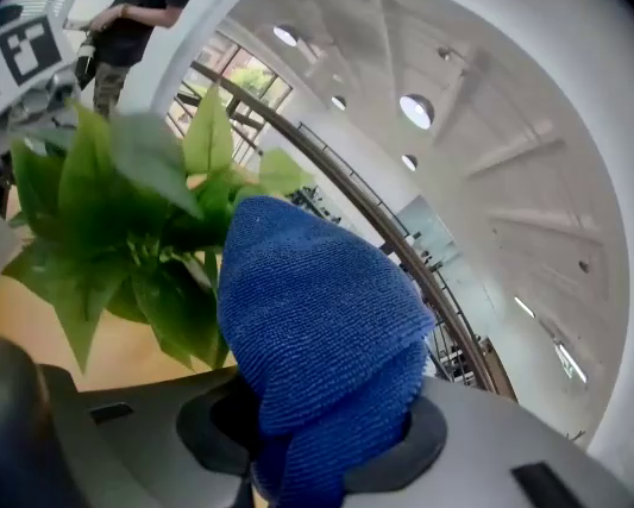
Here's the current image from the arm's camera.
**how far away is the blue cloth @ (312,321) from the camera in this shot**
Approximately 0.06 m.

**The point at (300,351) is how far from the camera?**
Approximately 0.06 m.

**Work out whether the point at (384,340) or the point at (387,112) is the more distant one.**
The point at (387,112).

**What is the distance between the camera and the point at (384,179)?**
Approximately 4.70 m.

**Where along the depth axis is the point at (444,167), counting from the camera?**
Approximately 3.81 m.

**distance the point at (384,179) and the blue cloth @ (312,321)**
Approximately 5.43 m.

